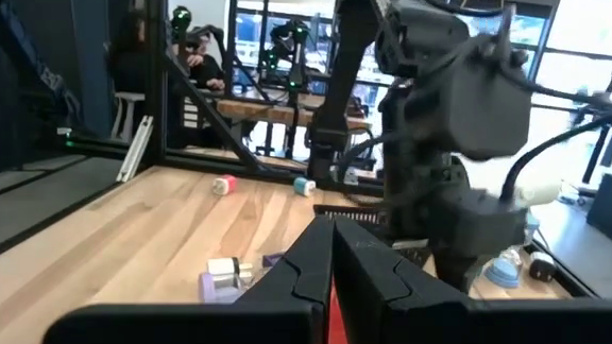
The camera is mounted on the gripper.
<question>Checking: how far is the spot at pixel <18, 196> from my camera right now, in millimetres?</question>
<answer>543 millimetres.</answer>
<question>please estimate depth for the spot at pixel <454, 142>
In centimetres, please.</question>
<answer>21.4 centimetres.</answer>
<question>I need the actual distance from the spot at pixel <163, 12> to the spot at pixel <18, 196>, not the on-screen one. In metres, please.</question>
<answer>0.409 metres.</answer>
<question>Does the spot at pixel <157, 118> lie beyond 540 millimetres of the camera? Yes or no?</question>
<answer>Yes.</answer>
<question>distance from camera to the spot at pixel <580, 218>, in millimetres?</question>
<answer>3069 millimetres.</answer>
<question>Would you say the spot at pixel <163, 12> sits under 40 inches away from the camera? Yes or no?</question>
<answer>Yes.</answer>
